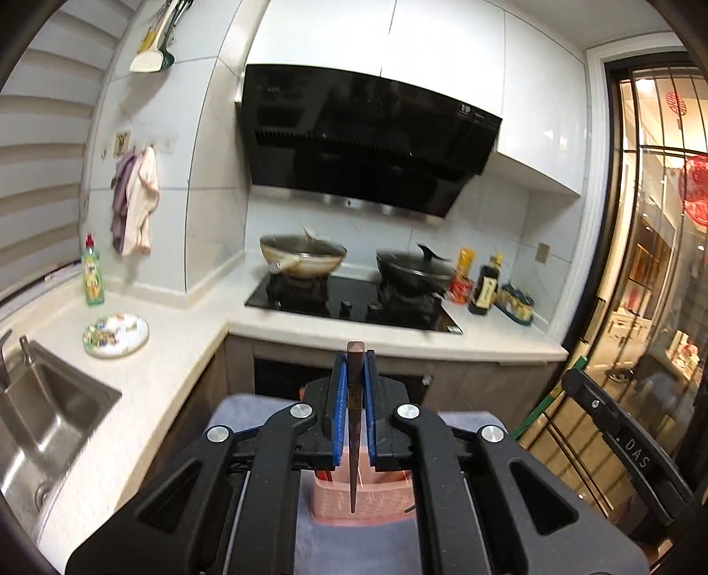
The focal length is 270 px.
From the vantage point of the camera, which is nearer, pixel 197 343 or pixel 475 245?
pixel 197 343

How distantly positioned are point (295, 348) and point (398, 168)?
2.596ft

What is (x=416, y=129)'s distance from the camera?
79.7 centimetres

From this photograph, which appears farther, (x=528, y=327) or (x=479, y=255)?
(x=479, y=255)

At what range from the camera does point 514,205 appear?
127.5cm

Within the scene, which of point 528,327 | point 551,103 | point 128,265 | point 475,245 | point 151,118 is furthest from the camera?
point 475,245

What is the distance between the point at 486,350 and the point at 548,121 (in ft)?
3.150

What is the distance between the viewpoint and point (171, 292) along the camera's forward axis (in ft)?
2.259

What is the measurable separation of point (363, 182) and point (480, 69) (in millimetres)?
690

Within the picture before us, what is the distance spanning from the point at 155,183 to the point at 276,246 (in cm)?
45.9

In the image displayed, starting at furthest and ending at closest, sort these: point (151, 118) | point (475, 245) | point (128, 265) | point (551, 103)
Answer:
point (475, 245) → point (551, 103) → point (128, 265) → point (151, 118)

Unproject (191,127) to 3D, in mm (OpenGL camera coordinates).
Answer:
(-442, 432, -544)

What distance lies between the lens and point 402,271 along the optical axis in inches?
37.35

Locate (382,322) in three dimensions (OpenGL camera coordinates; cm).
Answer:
(9.4, -11.9, -91.2)

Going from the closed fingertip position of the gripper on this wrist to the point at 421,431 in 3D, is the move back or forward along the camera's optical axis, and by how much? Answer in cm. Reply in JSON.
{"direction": "back", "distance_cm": 6.2}

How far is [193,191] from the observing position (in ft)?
2.080

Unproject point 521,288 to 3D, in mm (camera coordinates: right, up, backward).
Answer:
(874, -9, -1245)

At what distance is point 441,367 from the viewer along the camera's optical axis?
2.808ft

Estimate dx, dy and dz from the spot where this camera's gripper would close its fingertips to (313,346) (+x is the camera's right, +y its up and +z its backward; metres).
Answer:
(-0.120, -0.137, -0.643)

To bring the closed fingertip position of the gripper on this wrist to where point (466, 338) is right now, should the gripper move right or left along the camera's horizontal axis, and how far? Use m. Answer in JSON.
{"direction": "right", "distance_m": 0.398}

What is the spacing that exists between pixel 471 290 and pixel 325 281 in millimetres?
683

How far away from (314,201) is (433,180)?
0.542 meters

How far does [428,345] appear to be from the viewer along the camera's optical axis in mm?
816

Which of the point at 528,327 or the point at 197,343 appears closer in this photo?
the point at 197,343

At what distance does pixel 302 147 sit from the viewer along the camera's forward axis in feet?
3.134

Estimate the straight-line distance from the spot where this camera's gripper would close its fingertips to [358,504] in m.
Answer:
0.310

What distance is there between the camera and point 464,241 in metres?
1.326
